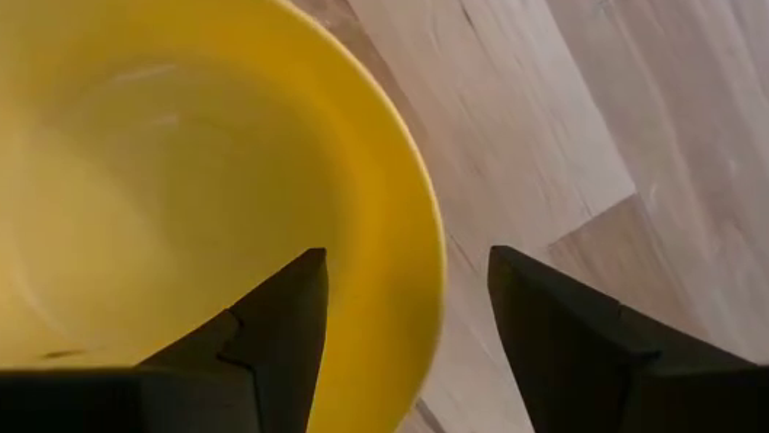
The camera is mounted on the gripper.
[INFO] lateral correction for the yellow bowl at (115, 170): 7.7 centimeters to the left
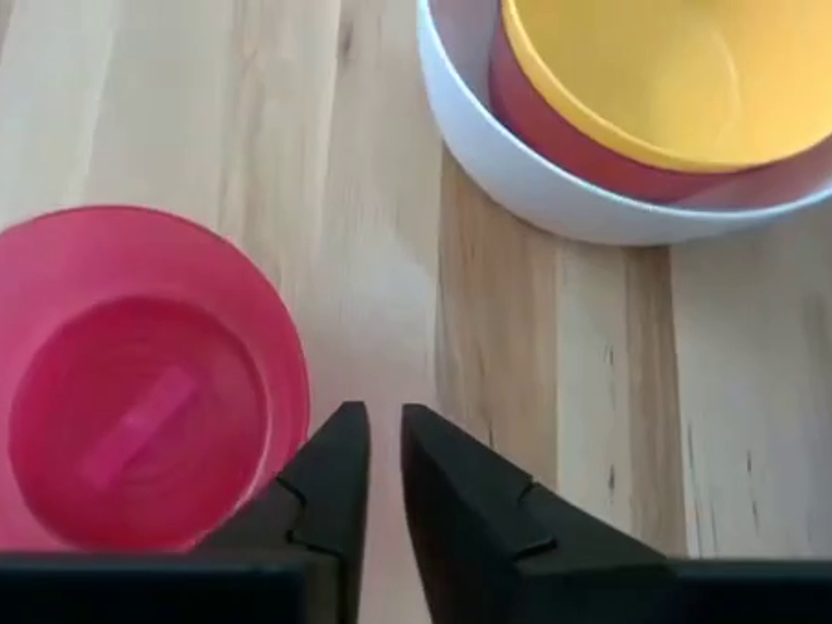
[INFO] lateral correction for the pink-red bowl at (89, 385): 9.8 centimeters to the left
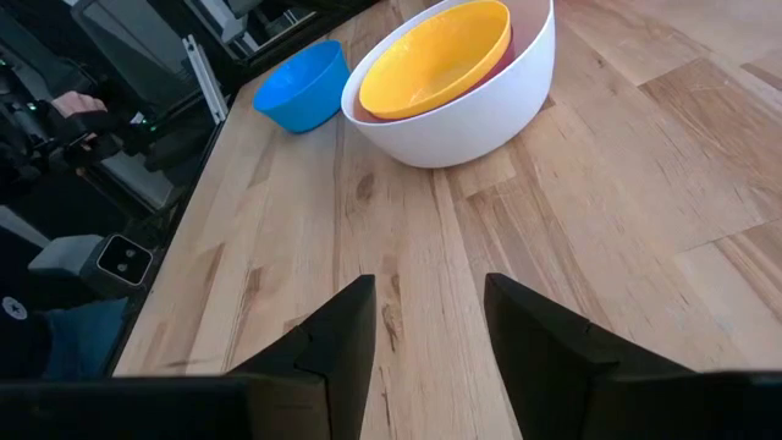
[INFO] lateral correction for the white bowl at (490, 116): 4.8 centimeters to the right
